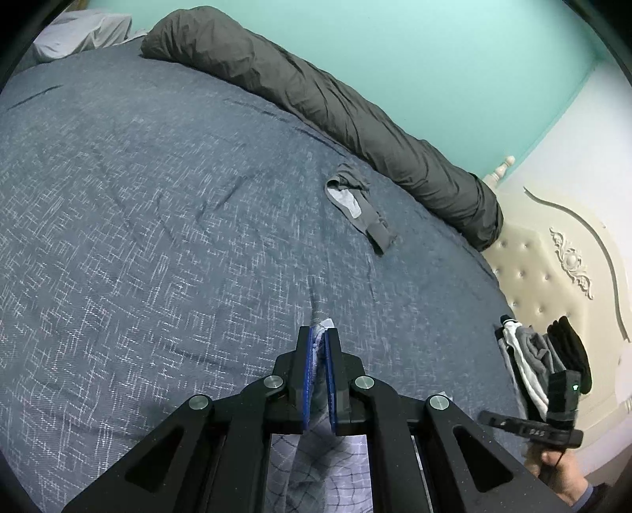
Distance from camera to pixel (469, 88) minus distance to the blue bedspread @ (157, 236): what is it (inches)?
22.8 inches.
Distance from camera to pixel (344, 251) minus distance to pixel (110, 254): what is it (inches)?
8.5 inches.
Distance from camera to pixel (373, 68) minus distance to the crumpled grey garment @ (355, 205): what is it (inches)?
11.1 inches.
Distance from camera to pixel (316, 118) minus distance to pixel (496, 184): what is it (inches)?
-15.2 inches.
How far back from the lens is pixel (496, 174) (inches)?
41.4 inches.
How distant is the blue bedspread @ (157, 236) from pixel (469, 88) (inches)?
53.8 inches.
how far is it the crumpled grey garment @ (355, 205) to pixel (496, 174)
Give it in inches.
46.8 inches.
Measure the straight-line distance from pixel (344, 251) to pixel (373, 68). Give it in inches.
37.9 inches.
